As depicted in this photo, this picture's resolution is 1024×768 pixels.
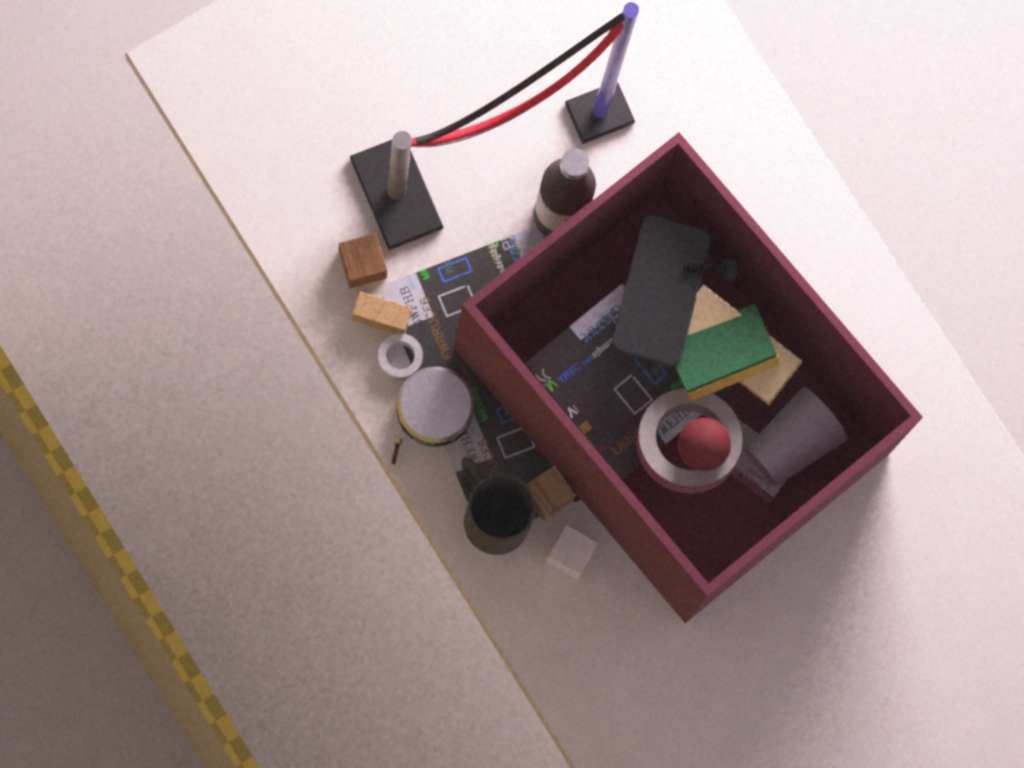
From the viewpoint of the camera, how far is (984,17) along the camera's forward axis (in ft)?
15.621

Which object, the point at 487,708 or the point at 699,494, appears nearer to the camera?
the point at 699,494

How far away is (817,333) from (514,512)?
0.390 meters

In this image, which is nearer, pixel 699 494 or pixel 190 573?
pixel 699 494

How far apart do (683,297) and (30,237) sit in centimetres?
112.9

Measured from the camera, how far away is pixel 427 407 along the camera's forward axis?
3.935 meters

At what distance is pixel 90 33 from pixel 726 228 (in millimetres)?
1155

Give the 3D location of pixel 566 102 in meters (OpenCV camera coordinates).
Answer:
(0.061, -0.317, 4.035)

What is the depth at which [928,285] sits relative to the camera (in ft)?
15.369

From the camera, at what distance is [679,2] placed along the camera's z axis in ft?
13.388

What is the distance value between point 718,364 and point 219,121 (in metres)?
0.645

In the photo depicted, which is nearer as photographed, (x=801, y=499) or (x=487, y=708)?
(x=801, y=499)

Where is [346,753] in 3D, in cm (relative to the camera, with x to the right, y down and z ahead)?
(-20.9, 46.6, 452.0)

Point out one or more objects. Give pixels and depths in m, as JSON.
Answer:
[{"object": "ball", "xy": [704, 444], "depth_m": 3.783}]

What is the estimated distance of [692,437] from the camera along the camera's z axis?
12.426 ft

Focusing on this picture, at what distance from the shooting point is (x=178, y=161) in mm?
4658

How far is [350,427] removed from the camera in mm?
4603

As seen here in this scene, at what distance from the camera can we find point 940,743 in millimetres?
3931
